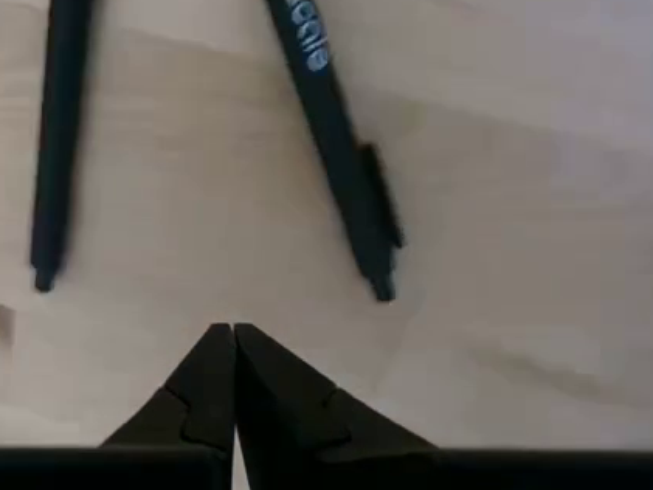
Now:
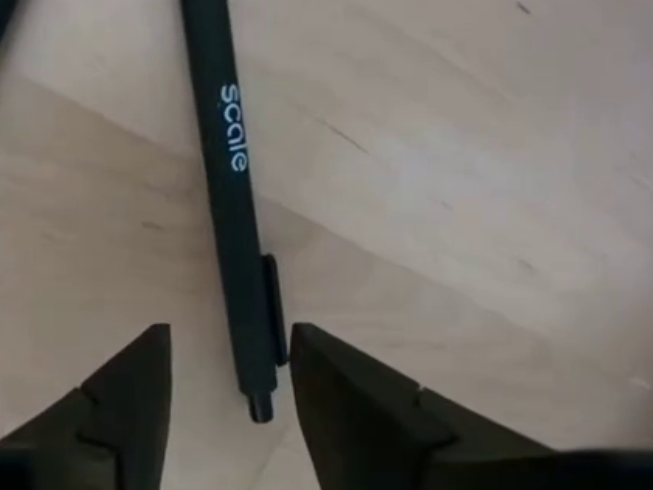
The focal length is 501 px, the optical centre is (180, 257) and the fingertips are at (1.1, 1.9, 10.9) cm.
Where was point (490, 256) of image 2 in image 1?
out of view
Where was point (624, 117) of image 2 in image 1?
out of view
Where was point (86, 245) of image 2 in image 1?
[204, 163]
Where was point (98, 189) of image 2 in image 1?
[205, 111]
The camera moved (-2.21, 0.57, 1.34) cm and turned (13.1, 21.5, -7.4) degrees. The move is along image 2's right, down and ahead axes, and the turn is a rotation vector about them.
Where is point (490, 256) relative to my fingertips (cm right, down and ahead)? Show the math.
Match in image 1: out of view, so can't triangulate
Estimated depth ≈ 14.0 cm
Right of the camera = (x - centre x) * depth / focal length = (490 - 180) * 14.0 / 501 = 8.7 cm
Down from the camera = (y - centre y) * depth / focal length = (256 - 257) * 14.0 / 501 = 0.0 cm
From the fingertips = (right, down, depth) - fingertips = (8.7, 0.0, 14.0) - (1.1, 1.9, 10.9) = (7.6, -1.9, 3.1) cm
Is that point where the fingertips would close? no
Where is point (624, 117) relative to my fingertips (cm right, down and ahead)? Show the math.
Match in image 1: out of view, so can't triangulate
Estimated depth ≈ 13.4 cm
Right of the camera ≈ 12.1 cm
Down from the camera ≈ -3.8 cm
From the fingertips = (right, down, depth) - fingertips = (12.1, -3.8, 13.4) - (1.1, 1.9, 10.9) = (11.0, -5.7, 2.5) cm
Is that point where the fingertips would close? no
